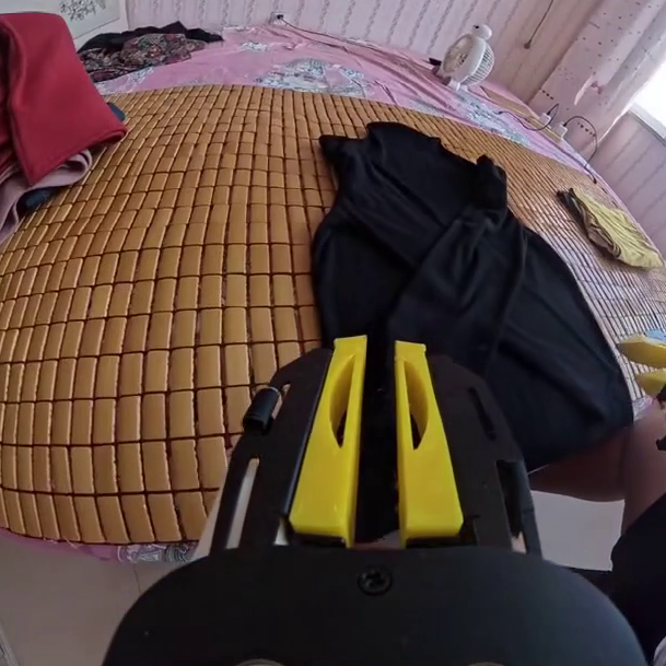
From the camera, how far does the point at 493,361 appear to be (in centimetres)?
33.4

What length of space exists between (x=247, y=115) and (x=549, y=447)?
0.764 metres

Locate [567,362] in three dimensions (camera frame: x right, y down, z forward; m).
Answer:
(0.323, 0.041, 0.348)

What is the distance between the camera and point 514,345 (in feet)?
1.137

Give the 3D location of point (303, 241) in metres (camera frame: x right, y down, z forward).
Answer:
(-0.038, -0.113, 0.375)

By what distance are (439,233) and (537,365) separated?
0.240 m

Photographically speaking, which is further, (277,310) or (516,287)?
(516,287)

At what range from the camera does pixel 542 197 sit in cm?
63.0

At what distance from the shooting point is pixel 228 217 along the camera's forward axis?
378 mm

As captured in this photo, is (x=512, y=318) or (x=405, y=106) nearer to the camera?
(x=512, y=318)

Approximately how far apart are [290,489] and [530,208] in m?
0.756

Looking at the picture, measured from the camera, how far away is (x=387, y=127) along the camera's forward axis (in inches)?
22.30

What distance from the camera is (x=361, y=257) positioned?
37.7 cm

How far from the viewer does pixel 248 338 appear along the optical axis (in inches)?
11.82

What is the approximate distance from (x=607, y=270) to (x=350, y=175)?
2.050ft

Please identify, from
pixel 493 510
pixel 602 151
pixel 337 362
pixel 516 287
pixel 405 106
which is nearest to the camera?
pixel 493 510

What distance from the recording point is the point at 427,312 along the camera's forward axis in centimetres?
34.9

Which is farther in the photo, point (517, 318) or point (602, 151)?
point (602, 151)

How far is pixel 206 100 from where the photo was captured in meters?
0.558

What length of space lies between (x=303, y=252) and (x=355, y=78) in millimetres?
847

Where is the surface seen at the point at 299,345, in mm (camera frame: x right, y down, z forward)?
(-34, 12, 306)

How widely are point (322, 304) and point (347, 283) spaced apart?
1.78 inches

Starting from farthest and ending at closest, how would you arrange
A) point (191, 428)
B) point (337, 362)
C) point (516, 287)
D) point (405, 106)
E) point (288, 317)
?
point (405, 106) → point (516, 287) → point (288, 317) → point (191, 428) → point (337, 362)
